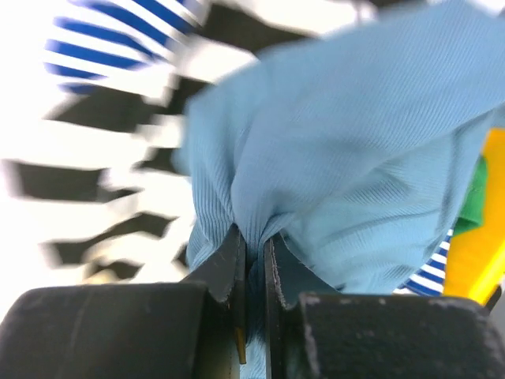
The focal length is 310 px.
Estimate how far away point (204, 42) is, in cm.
14.3
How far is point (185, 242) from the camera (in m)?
0.20
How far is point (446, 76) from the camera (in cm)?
13.7
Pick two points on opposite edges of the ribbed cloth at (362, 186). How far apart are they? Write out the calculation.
Actual size: about 14.0 cm
Edge pixels: (310, 41), (398, 285)
Size in the image = sqrt((398 - 310)^2 + (285 - 41)^2) = 259 px
